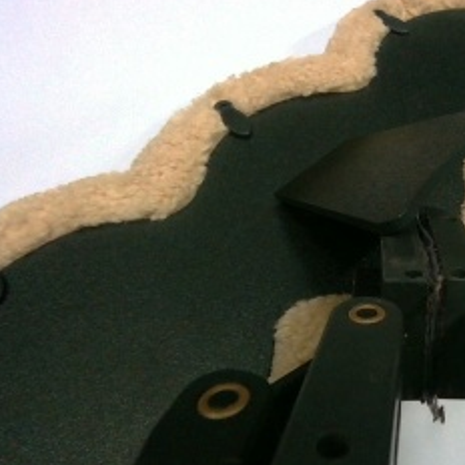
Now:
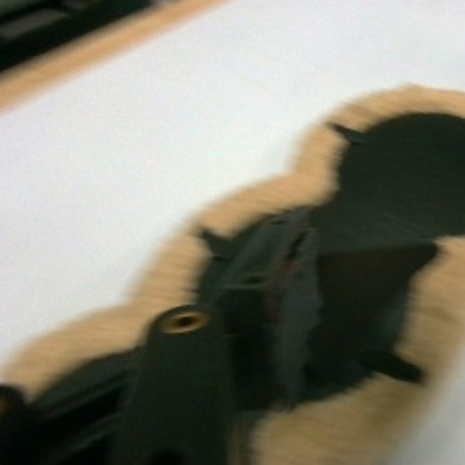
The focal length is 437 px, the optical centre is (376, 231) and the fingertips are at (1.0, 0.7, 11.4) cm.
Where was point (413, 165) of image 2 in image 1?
out of view
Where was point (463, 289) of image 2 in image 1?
out of view
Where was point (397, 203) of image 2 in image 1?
[447, 97]
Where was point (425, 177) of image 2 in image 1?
out of view
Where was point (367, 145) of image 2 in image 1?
[411, 34]
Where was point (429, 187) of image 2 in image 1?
out of view
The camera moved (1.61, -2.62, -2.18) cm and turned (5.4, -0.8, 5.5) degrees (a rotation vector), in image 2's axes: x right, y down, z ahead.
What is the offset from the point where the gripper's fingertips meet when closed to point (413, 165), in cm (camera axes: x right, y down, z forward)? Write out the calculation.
Match in image 1: out of view, so can't triangulate
Depth ≈ 21.1 cm
Right of the camera = (x − centre x) × depth / focal length = (413 − 376) × 21.1 / 437 = 1.8 cm
Down from the camera = (y − centre y) × depth / focal length = (165 − 231) × 21.1 / 437 = -3.2 cm
From the fingertips = (right, down, depth) − fingertips = (1.8, -3.2, 21.1) − (1.0, 0.7, 11.4) = (0.8, -3.9, 9.7) cm
Would the fingertips close on that exact spot? no
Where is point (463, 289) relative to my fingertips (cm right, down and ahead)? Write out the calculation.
Match in image 1: out of view, so can't triangulate
Depth ≈ 16.5 cm
Right of the camera = (x − centre x) × depth / focal length = (463 − 376) × 16.5 / 437 = 3.3 cm
Down from the camera = (y − centre y) × depth / focal length = (289 − 231) × 16.5 / 437 = 2.2 cm
From the fingertips = (right, down, depth) − fingertips = (3.3, 2.2, 16.5) − (1.0, 0.7, 11.4) = (2.3, 1.5, 5.1) cm
Would the fingertips close on that exact spot? no
